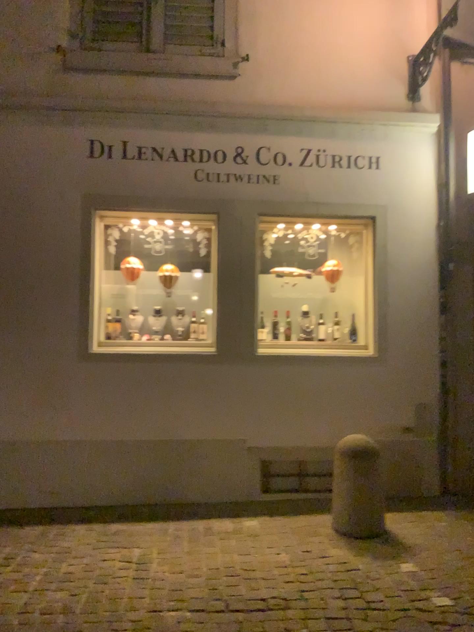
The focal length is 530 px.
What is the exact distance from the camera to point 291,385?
4652mm

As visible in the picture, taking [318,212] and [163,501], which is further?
[318,212]

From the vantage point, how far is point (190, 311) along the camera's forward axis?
16.0ft

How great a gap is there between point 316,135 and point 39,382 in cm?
325

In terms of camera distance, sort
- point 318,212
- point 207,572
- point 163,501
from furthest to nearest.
point 318,212 → point 163,501 → point 207,572

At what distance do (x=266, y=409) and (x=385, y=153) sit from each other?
2539mm

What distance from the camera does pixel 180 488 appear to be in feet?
14.9

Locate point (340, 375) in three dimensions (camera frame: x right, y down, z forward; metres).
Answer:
(0.93, 0.59, 4.70)

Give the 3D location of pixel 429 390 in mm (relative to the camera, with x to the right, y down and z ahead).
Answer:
(1712, 716, 4691)

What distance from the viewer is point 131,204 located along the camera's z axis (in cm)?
467

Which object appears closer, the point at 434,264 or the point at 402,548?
the point at 402,548

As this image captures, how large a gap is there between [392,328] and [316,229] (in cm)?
112

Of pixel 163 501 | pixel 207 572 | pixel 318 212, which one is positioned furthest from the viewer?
pixel 318 212

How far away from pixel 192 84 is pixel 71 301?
7.12 ft

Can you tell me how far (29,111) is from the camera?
4570mm

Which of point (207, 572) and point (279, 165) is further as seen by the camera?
point (279, 165)

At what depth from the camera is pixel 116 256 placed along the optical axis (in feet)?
15.9

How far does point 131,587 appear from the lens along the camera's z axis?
306 centimetres

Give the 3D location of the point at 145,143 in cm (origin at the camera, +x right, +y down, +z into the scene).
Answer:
(-79, -146, 466)

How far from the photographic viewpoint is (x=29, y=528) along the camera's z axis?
13.3 feet

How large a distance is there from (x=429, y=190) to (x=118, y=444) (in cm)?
354

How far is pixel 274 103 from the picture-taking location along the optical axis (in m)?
4.78

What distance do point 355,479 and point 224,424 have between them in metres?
1.27
